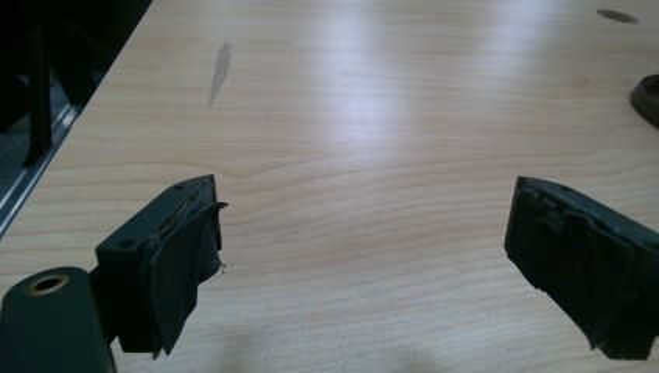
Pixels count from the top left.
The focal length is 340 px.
The z-distance from the camera to the spot at (465, 78) is 10.6 in.
The spot at (558, 237) is at a depth of 3.1 in.
The estimated depth of the spot at (453, 187) from the camera is 7.1 in.
Comparing the spot at (261, 286) and the spot at (608, 232), the smaller distance from the camera belongs to the spot at (608, 232).
Between the spot at (429, 269) and the spot at (516, 17), the nearer to the camera turns out to be the spot at (429, 269).
The distance from the spot at (429, 269) to the spot at (465, 78) is 7.4 in.
